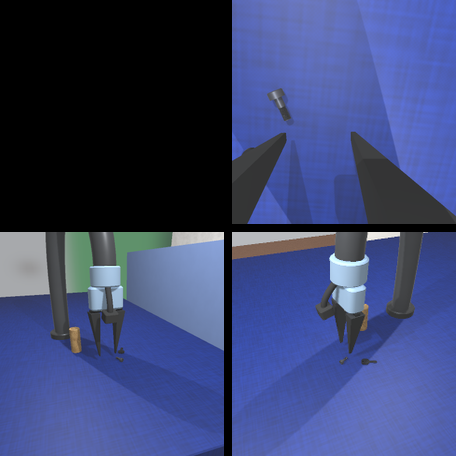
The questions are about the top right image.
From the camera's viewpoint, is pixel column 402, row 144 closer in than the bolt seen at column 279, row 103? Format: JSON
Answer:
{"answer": false}
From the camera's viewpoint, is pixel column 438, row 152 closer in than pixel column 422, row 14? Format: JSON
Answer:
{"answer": false}
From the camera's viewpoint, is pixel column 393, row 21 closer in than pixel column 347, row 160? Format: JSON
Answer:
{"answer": true}
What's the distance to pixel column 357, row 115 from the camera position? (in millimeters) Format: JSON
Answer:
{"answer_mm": 131}
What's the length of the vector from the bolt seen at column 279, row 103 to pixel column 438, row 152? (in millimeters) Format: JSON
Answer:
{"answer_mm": 133}
